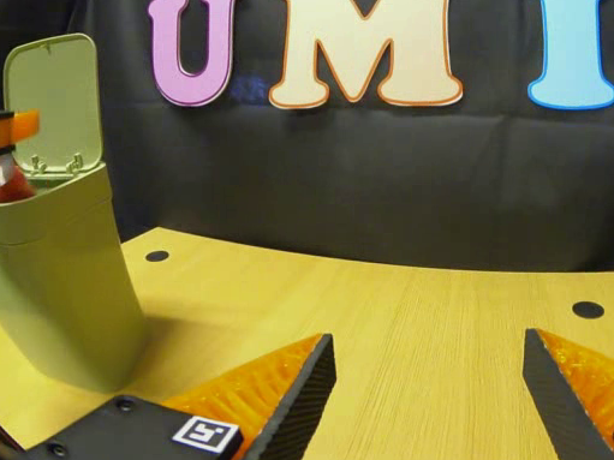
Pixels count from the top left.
Input: Please report the distance between the lens and the wooden desktop at (x=409, y=396). Give it in centimetres.
Output: 39.3 cm.
Input: Please report the distance between the lens and the surface at (x=350, y=359). Give it in centimetres.
Output: 47.0 cm.
Input: Please report the distance between the lens and the surface at (x=499, y=108). Give it in centimetres.
Output: 53.9 cm.
Input: Please report the distance between the lens and the surface at (x=535, y=293). Give it in centimetres.
Output: 53.8 cm.
Input: Please report the distance between the lens and the surface at (x=227, y=100). Give it in centimetres.
Output: 72.6 cm.
